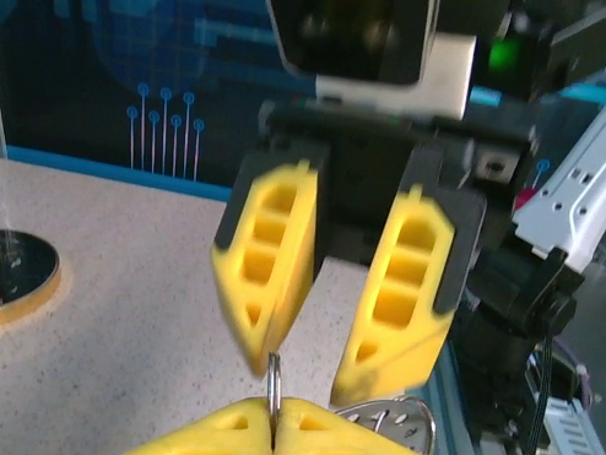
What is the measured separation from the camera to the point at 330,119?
0.534 feet

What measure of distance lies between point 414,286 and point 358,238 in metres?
0.057

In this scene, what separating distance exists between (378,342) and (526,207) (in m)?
0.350

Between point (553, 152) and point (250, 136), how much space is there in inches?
17.03

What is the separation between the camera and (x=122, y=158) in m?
0.791

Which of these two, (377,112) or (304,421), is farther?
(377,112)

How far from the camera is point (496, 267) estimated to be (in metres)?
0.432

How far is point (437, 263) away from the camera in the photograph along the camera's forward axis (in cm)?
13.5

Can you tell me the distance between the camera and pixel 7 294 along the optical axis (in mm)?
441

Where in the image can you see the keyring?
(274,382)

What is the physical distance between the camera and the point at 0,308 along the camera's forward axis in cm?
42.6

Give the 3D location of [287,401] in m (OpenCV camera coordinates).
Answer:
(-0.003, 0.032, 0.087)

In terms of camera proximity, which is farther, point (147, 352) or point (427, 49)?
point (147, 352)

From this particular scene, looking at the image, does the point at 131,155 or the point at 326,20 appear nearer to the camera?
the point at 326,20

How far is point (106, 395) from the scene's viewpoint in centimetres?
38.7

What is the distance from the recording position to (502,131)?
161 mm

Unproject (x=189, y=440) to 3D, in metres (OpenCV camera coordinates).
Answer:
(-0.017, 0.033, 0.071)

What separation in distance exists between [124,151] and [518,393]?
26.05 inches
